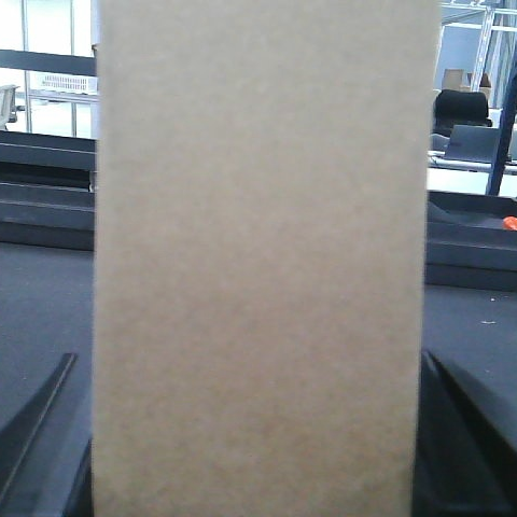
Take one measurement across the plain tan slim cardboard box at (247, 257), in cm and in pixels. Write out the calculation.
True size ≈ 5.4 cm
Edges: (95, 255), (424, 261)
Apparent size = √((424 - 95)² + (261 - 255)²) = 329 px
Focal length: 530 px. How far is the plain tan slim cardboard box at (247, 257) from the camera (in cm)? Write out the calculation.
Depth = focal length × true size / apparent size = 530 × 5.4 / 329 = 8.7 cm
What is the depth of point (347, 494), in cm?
8.8
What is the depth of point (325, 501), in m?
0.09
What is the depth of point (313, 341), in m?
0.09
